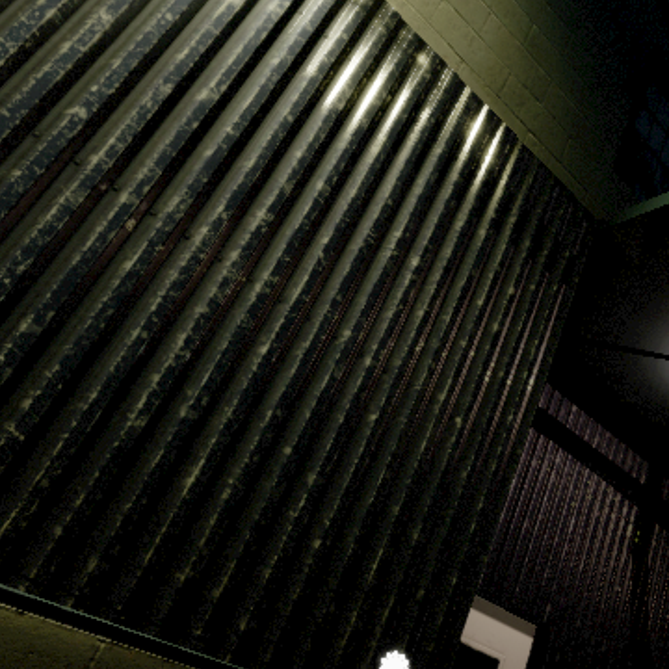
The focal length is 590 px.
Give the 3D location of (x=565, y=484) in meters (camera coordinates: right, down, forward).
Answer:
(2.60, 1.68, 6.28)

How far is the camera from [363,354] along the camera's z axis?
121 inches

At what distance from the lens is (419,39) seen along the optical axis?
3.64 meters

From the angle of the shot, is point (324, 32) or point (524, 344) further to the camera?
point (524, 344)

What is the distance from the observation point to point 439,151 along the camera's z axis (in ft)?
11.7

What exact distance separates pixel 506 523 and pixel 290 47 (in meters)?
4.72

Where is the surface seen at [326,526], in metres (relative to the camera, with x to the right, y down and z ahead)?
(-0.02, 0.92, 2.83)

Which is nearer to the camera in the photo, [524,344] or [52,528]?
[52,528]

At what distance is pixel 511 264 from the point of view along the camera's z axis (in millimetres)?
3685

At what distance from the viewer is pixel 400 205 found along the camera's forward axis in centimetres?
336

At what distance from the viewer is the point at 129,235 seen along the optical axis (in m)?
2.68

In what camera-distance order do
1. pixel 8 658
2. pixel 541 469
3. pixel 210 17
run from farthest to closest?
pixel 541 469, pixel 210 17, pixel 8 658

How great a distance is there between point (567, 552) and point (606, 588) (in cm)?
77

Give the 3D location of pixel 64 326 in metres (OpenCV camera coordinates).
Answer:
(-1.02, -0.03, 2.51)

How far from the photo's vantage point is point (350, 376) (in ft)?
9.94

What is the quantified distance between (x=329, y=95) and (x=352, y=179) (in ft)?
1.51

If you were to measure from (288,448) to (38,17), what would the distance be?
2.07 metres

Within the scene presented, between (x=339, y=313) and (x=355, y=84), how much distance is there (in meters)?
1.31

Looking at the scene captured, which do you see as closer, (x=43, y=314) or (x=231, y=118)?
(x=43, y=314)

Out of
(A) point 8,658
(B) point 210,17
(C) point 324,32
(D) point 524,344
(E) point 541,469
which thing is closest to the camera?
(A) point 8,658

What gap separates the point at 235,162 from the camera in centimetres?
296

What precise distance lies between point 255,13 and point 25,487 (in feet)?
7.96

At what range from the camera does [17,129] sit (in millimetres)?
2570
